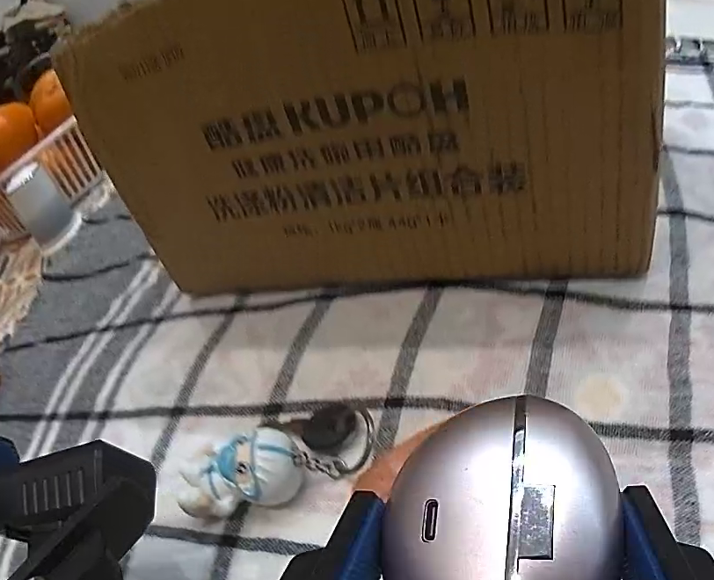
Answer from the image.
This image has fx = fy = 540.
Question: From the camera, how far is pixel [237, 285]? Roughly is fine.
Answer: 27cm from the camera.

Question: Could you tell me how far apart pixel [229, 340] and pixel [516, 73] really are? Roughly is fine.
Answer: That's roughly 17cm.

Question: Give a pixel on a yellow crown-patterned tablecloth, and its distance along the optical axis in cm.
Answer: No yellow crown-patterned tablecloth in view, so I can't say.

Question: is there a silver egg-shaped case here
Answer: Yes.

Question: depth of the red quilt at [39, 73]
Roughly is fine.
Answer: I don't see the red quilt anywhere in the frame.

